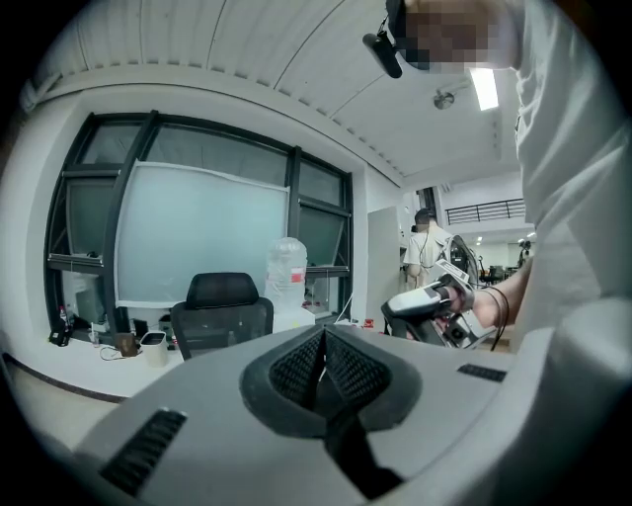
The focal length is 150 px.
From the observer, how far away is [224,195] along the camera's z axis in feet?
4.08

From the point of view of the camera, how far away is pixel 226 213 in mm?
1261

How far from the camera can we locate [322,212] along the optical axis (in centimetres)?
188.1

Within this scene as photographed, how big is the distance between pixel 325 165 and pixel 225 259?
1.76m

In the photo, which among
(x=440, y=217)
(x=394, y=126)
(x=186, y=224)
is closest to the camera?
(x=186, y=224)

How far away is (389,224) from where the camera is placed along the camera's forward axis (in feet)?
5.32

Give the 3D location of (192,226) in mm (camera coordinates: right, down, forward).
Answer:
(-1122, -227, 1073)

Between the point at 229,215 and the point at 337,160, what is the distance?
1.56 metres

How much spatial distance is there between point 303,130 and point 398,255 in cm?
171.9

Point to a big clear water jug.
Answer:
(287, 270)

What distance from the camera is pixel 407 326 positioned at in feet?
0.58

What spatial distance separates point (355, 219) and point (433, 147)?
1.68 metres

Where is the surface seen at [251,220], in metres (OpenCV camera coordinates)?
(-0.682, -0.318, 1.404)

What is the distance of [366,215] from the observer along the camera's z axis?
1.89 metres

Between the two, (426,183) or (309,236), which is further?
(426,183)

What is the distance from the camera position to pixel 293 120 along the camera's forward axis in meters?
1.29

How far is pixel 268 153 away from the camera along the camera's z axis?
5.167 feet
